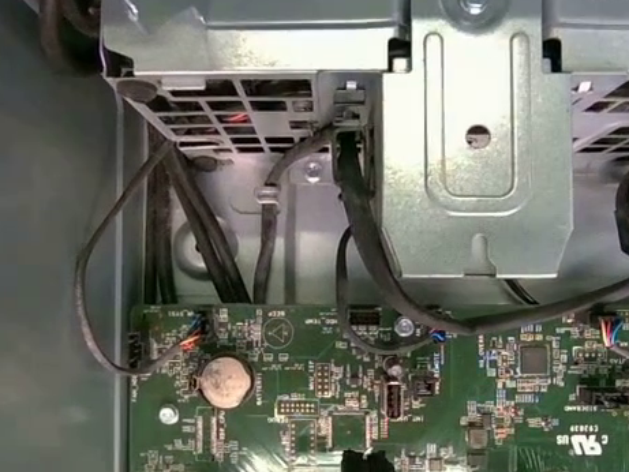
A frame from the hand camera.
What's the camera's distance to the metal drive cage at 472,102, in metres? Tell me briefly.
Answer: Around 0.139 metres.
What's the camera's distance to the surface at 264,285, in metres? Tell me briefly.
Answer: 0.231 metres or so.
What's the distance to the coin battery at 223,377 from the camera position, in metres? Tell me briefly.
Answer: 0.210 metres, roughly.
How much distance separates the camera from the surface at 329,349, in metres? Tell me briefly.
Answer: Looks like 0.216 metres.
Which one is less deep in the scene, the surface at 352,158 or the surface at 213,227? Tell me briefly.
Answer: The surface at 352,158 is closer.
Can you tell how far the surface at 540,270 is from the camera, in metres? Tell me briefly.
Answer: Close to 0.137 metres.
Need depth of the surface at 29,75 from the camera. I need it in metres. Tell me briefly.
Answer: Looks like 0.155 metres.
Based on this photo, what's the distance between the coin battery at 223,377 and the metal drive cage at 472,102, in metres? Tell me briefly.
Answer: It comes to 0.137 metres.
